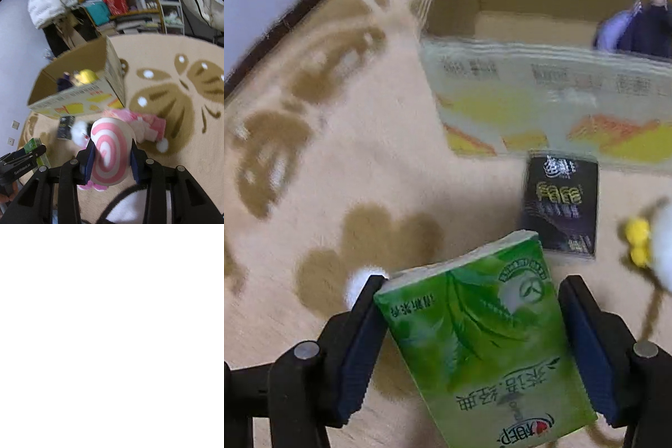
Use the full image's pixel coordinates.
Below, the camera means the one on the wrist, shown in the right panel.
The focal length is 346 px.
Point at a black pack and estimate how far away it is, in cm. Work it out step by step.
Pixel: (562, 209)
Opposite edges: (522, 201), (597, 209)
Apparent size = √((597 − 522)² + (209 − 201)²) = 75 px
Physical size ≈ 4.6 cm
Distance from the camera = focal length × physical size / apparent size = 346 × 4.6 / 75 = 21.2 cm
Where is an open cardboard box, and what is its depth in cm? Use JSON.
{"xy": [620, 120], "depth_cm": 16.7}
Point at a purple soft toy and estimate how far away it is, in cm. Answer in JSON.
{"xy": [643, 31], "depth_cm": 15.6}
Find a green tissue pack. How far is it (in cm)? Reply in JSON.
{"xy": [489, 349], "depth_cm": 9.5}
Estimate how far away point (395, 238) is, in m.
0.22
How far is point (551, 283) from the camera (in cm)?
9.8
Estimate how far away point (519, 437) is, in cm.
9.4
